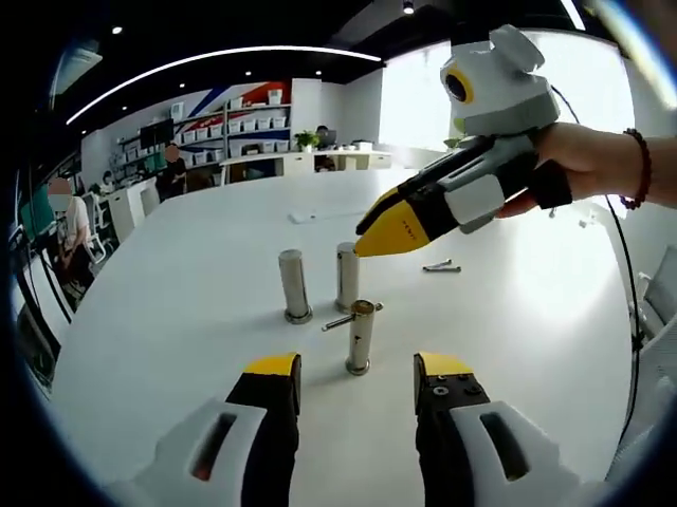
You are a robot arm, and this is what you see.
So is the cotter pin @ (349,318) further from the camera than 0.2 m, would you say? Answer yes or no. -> No
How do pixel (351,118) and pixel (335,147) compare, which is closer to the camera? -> Pixel (335,147)
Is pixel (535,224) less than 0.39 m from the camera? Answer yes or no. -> No
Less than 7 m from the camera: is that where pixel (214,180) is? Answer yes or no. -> Yes
